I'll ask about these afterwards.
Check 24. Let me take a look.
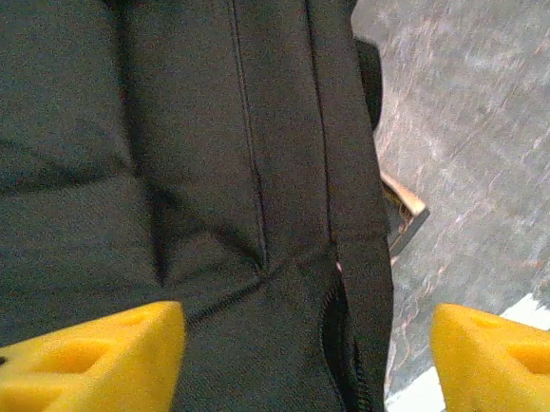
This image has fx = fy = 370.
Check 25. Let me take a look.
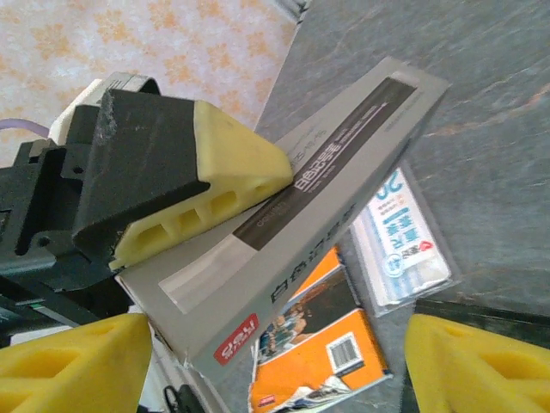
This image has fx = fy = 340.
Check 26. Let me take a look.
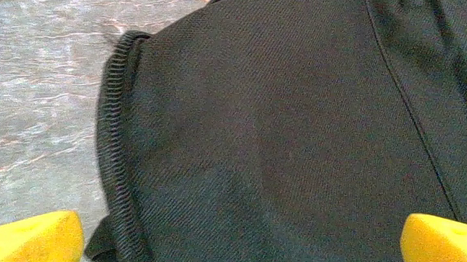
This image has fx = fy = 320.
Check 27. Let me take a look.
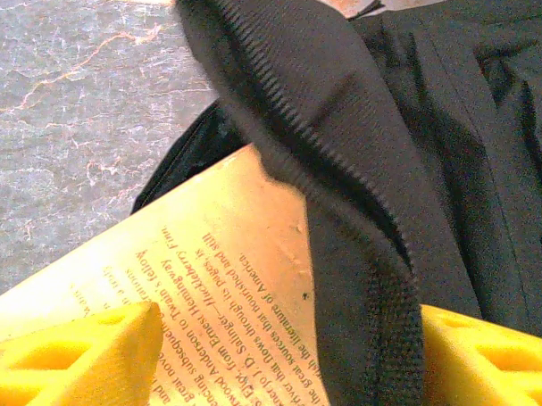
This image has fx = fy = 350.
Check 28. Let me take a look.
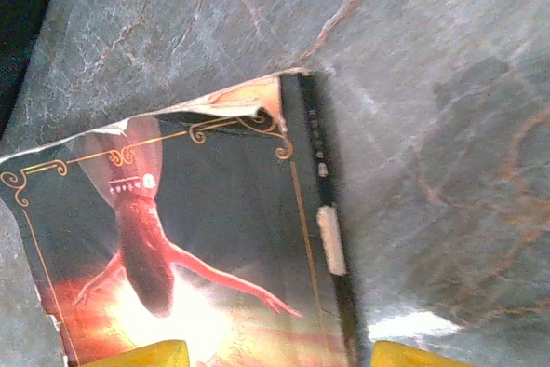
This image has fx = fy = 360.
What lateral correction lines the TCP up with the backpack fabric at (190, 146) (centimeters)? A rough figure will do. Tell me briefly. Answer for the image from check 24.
Close to 6 cm to the left.
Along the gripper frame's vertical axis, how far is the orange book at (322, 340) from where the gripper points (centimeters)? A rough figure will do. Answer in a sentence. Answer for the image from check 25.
That's 21 cm down, gripper frame.
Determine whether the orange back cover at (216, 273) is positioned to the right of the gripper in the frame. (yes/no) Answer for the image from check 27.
no
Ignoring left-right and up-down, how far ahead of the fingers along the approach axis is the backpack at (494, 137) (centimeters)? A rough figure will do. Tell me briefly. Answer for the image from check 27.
Approximately 13 cm.
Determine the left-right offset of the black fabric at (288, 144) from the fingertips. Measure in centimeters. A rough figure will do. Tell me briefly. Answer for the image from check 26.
2 cm to the right, roughly.
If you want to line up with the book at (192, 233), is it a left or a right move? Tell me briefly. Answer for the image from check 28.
Easy: left.
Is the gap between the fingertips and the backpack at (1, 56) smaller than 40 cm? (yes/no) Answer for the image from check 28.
yes
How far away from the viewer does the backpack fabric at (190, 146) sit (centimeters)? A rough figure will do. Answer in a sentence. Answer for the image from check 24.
Its depth is about 20 cm.
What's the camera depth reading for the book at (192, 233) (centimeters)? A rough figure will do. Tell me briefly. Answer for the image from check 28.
13 cm or so.
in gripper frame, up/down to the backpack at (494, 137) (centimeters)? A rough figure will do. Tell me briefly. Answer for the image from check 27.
1 cm up.
